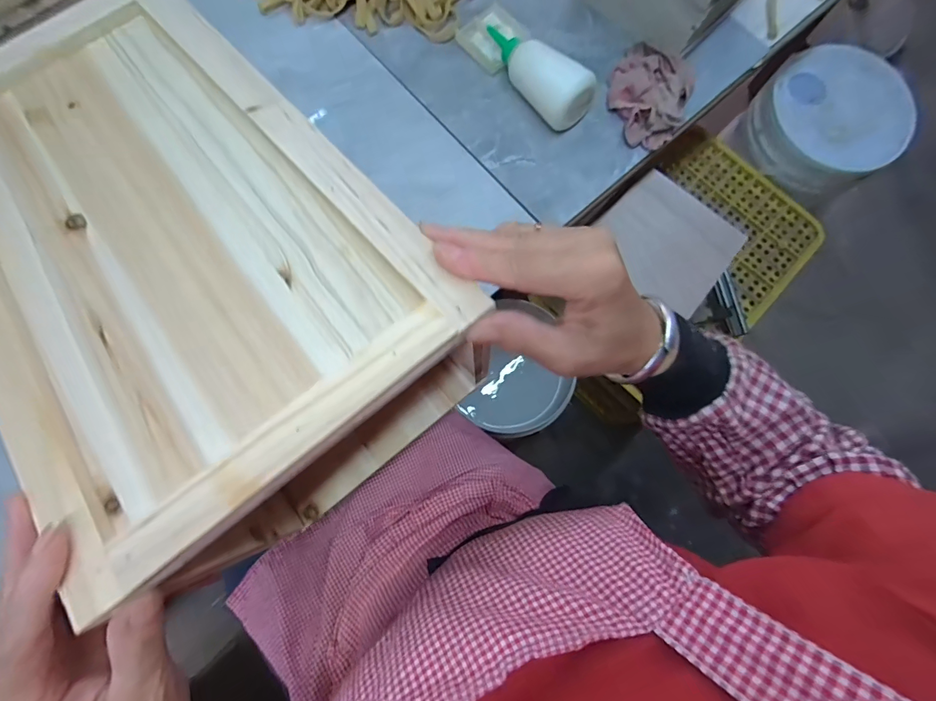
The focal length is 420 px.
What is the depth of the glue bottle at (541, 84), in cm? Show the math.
Edges: (487, 25), (581, 118)
Physical size ≈ 15.7 cm
Apparent size = sqrt((581 - 487)^2 + (118 - 25)^2) = 132 px
Distance from the camera = focal length * physical size / apparent size = 420 * 15.7 / 132 = 50.0 cm
